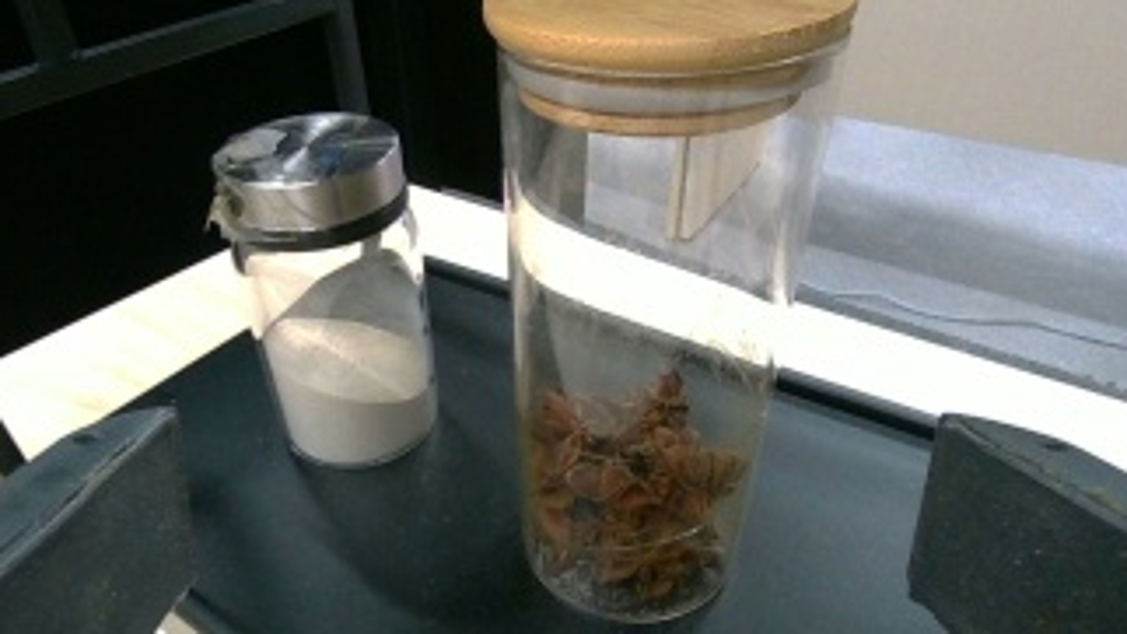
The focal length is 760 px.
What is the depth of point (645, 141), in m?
0.131
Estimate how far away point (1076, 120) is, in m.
1.156
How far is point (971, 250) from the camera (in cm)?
161.4
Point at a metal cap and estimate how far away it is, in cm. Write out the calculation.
Location: (313, 180)
Edges: (218, 182), (399, 164)
Span in the image = sqrt((399 - 218)^2 + (182 - 164)^2) = 182 px
Physical span: about 5.1 cm
Depth = focal length * physical span / span in the image = 760 * 5.1 / 182 = 21.3 cm
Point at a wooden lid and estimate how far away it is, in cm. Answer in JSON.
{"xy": [673, 12], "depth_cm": 13.1}
